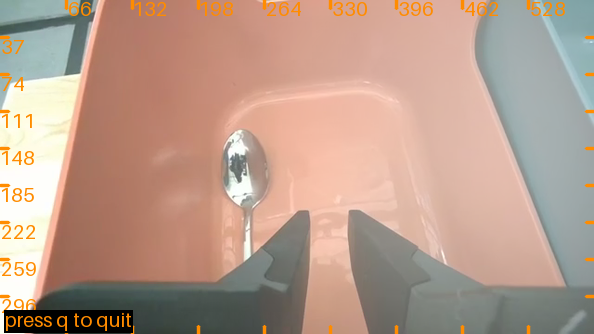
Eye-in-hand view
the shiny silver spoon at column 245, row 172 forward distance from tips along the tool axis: 9.2cm
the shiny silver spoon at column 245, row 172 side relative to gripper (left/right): left
